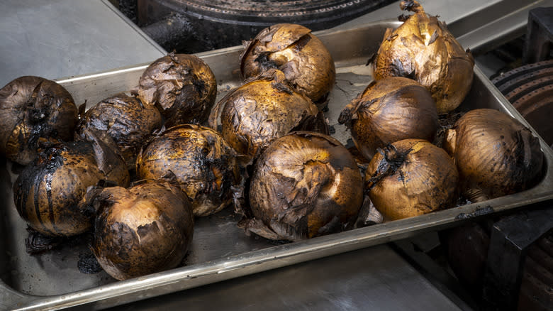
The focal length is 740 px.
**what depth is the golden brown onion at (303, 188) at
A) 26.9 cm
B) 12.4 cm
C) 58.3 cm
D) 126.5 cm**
C) 58.3 cm

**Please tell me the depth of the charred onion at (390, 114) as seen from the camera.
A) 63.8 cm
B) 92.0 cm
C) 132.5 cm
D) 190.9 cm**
A) 63.8 cm

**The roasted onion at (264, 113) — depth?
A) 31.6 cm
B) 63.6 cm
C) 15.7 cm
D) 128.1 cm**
B) 63.6 cm

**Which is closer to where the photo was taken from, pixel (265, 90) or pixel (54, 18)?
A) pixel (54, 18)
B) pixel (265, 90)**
B) pixel (265, 90)

